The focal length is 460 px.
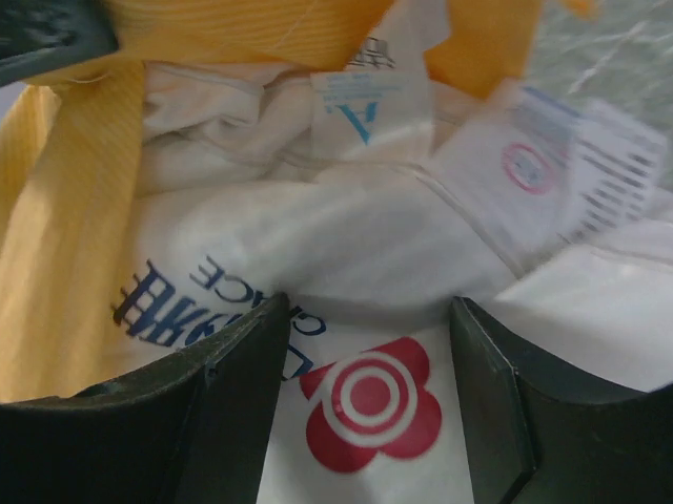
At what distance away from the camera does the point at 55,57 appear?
0.103 metres

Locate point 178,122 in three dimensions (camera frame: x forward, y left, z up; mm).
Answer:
(141, 46, 39)

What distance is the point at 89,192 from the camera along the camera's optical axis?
0.138 meters

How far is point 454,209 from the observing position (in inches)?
5.80

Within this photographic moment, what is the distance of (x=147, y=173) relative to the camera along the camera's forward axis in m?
0.149

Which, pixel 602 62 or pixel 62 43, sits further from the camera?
pixel 602 62

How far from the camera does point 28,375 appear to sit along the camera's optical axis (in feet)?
0.434

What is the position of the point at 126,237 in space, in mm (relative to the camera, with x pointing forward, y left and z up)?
(144, 62, 4)

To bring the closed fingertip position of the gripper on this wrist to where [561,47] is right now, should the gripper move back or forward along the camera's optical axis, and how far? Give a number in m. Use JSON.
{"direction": "forward", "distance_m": 0.263}

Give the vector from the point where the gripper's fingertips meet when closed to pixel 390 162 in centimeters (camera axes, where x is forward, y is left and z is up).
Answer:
(0.4, -0.7, 4.8)

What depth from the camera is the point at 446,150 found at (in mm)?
156

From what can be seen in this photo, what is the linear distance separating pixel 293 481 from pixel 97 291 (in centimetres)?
7.9

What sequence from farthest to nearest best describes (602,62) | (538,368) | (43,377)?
1. (602,62)
2. (43,377)
3. (538,368)

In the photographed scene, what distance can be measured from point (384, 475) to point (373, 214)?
8.0 cm

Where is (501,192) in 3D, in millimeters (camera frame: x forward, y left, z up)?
(154, -57, 21)

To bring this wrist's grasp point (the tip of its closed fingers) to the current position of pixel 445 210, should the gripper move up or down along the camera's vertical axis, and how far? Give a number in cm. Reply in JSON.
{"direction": "up", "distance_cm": 3.2}

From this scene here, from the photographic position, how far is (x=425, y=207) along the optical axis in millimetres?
146

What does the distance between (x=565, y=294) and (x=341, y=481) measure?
93 millimetres

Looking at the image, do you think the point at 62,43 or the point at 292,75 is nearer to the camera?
the point at 62,43

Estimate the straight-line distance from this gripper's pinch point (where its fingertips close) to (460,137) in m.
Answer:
0.069

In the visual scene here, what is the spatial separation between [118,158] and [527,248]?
13.1cm

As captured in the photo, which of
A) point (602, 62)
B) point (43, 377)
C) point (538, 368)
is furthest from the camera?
point (602, 62)

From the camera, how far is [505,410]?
77 millimetres

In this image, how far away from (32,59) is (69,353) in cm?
7.6

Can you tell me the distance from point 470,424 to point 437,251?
2.23 inches

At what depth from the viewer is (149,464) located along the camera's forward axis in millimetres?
65
